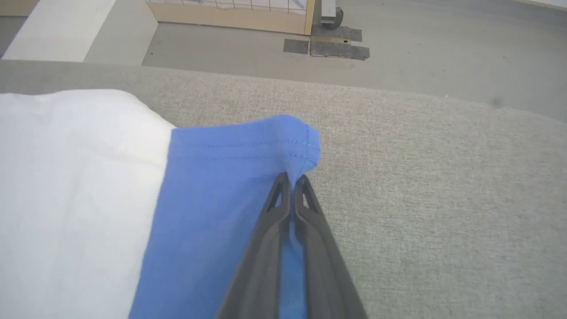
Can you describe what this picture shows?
A dark gripper is holding the edge of a blue piece of fabric, with white fabric beside it, over a grey textured surface.
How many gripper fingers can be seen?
There are two gripper fingers.
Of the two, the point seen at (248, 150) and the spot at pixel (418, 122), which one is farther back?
the spot at pixel (418, 122)
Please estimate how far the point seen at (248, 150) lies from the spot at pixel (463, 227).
14.5 cm
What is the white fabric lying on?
A grey textured surface
